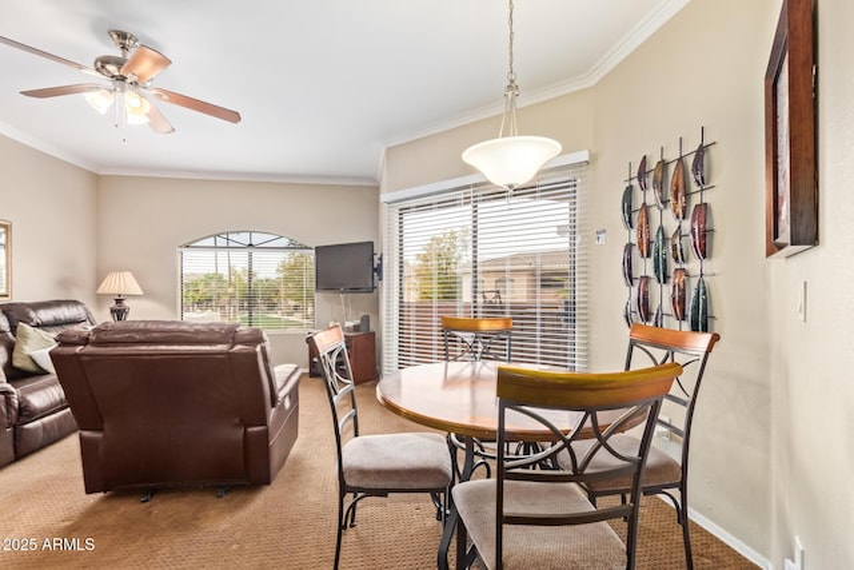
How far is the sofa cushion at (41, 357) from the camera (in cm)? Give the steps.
Edges: (51, 345), (51, 374)
Real span ≈ 23.6 cm
Apparent span = 374 - 345 = 29 px
Focal length ≈ 420 px
Depth = focal length * real span / apparent span = 420 * 23.6 / 29 = 341.8 cm
